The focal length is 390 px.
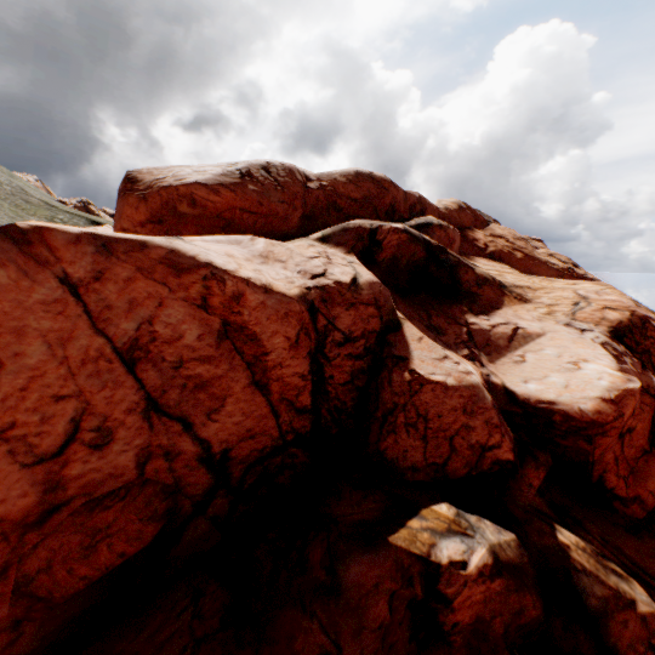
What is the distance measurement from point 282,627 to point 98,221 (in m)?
75.5

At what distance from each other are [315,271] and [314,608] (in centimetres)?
1214

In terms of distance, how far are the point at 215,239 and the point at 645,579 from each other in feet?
66.8

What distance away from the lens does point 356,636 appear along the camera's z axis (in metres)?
10.8

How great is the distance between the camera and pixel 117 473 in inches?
464

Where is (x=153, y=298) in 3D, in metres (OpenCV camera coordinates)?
(-5.88, -1.00, 12.78)

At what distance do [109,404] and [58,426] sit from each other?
4.54ft

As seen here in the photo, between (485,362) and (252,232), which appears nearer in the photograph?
(485,362)

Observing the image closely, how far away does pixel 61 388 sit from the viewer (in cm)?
1061

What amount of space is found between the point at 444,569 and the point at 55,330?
12556mm

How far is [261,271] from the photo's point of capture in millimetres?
16003

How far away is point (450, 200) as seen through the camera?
3582 centimetres

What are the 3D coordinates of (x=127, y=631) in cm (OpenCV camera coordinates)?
(-541, 816, 1074)

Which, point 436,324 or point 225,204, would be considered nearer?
point 436,324

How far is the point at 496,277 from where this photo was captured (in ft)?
82.2

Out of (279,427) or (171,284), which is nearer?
(171,284)

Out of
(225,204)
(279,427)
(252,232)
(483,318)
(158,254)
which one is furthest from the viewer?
(252,232)

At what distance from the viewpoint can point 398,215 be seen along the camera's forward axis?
27964 millimetres

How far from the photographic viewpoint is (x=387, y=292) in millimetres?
17977

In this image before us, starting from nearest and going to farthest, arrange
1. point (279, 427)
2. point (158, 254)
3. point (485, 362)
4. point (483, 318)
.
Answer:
point (158, 254)
point (279, 427)
point (485, 362)
point (483, 318)

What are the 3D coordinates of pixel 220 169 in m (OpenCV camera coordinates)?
(-6.79, -10.05, 23.64)

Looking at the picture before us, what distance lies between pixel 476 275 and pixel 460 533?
49.1ft

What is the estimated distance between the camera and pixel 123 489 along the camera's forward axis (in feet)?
38.9
